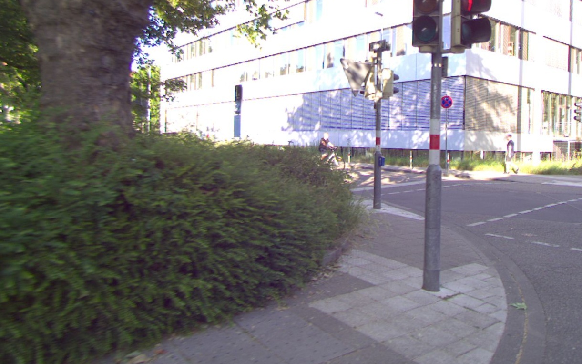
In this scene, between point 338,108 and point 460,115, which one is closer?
point 460,115

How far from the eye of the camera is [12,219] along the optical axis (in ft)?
9.56

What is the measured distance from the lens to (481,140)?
2736 cm

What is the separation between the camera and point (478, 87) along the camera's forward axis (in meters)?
27.1

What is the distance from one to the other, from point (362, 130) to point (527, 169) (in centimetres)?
1411

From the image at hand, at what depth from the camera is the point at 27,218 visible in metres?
2.99

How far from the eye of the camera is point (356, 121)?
112 feet

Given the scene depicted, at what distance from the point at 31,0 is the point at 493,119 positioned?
93.6ft

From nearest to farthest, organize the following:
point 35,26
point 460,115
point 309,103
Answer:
point 35,26
point 460,115
point 309,103

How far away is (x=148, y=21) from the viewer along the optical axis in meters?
3.85

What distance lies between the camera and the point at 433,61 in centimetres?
2801

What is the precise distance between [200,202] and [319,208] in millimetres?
2030

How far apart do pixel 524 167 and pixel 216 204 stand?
832 inches

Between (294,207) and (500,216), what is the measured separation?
573 centimetres

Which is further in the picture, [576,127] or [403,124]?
[576,127]

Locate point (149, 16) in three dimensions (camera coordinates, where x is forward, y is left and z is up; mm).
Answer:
(3847, 1126, 1281)

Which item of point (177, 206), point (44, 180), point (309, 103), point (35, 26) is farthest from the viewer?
point (309, 103)

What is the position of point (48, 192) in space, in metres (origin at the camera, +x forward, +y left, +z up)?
(3.03, 1.45, -0.05)

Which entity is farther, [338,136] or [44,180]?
[338,136]

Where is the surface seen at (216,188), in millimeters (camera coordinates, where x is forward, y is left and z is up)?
(3897, 589, -48)

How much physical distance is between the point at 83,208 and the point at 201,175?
86cm

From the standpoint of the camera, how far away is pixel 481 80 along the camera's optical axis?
2722 cm

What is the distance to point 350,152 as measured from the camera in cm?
2693
